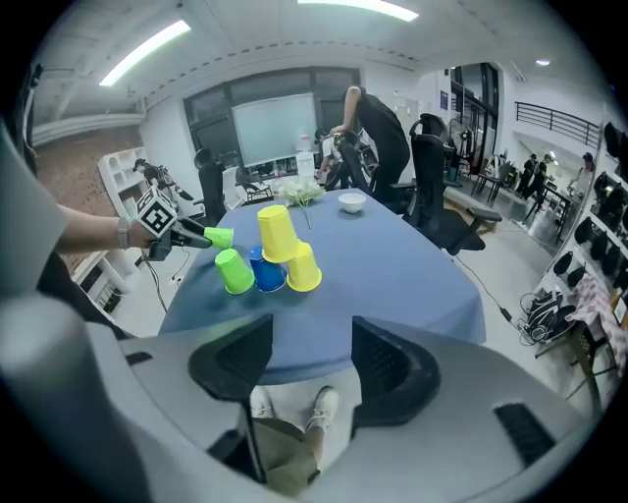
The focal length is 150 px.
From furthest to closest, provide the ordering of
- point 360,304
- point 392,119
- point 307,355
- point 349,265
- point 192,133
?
point 192,133 > point 392,119 > point 349,265 > point 360,304 > point 307,355

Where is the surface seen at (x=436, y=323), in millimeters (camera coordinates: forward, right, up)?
(194, 212, -135)

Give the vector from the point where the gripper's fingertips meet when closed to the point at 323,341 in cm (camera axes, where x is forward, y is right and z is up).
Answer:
(10.3, 2.3, -9.8)

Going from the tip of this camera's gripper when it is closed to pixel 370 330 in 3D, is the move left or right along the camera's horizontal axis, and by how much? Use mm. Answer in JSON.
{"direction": "right", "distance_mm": 38}

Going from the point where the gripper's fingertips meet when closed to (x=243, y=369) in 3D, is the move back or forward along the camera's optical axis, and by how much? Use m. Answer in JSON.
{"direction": "back", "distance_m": 0.049}

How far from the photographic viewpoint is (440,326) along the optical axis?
18.8cm

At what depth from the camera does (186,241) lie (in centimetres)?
29.3

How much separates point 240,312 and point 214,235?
228mm

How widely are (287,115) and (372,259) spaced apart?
3.390 metres

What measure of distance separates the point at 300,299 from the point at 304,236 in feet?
0.716

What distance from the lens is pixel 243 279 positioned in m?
0.299

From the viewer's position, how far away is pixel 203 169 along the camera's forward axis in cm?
91.4

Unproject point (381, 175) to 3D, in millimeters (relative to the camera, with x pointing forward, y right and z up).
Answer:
(1202, 618, 639)

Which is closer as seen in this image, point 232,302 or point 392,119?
point 232,302

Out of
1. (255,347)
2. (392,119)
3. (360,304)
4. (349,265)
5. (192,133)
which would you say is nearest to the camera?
(255,347)

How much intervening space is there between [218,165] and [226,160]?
7.185 ft

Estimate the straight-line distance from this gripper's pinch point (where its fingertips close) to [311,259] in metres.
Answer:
0.173

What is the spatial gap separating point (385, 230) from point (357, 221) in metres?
0.098

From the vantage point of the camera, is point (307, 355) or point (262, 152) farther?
point (262, 152)

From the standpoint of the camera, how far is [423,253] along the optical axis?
1.073 feet

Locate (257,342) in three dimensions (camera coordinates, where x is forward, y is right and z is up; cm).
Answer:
(7.1, -3.1, -5.4)

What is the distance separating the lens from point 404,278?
281 millimetres

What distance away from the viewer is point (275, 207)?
0.238m

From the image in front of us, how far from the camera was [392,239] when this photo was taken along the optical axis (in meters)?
0.389

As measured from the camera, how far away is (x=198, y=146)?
233.4 centimetres

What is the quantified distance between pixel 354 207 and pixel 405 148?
1140mm
